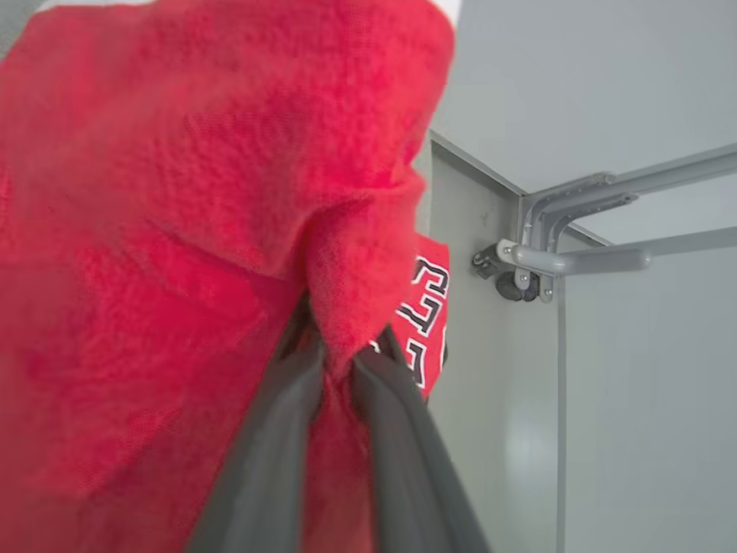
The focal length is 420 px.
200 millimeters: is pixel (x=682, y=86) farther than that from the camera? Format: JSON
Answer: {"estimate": true}
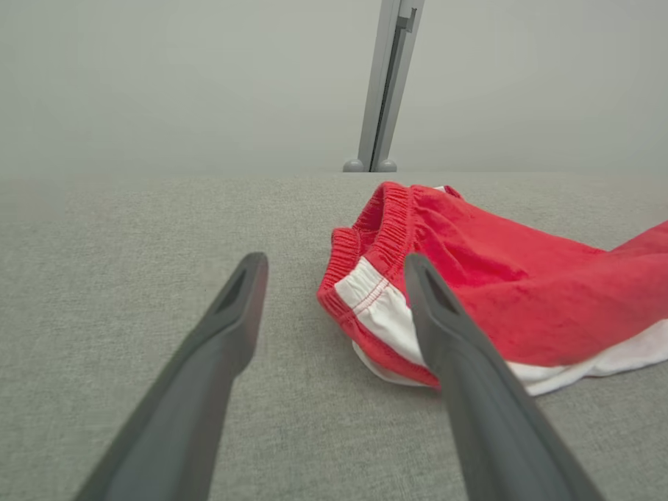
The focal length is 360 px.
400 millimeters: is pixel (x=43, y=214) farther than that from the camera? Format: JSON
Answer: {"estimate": false}
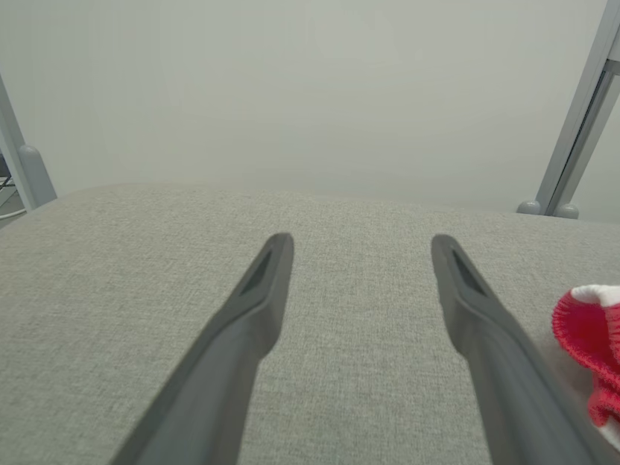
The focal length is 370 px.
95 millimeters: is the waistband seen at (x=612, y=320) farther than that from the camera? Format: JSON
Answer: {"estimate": true}
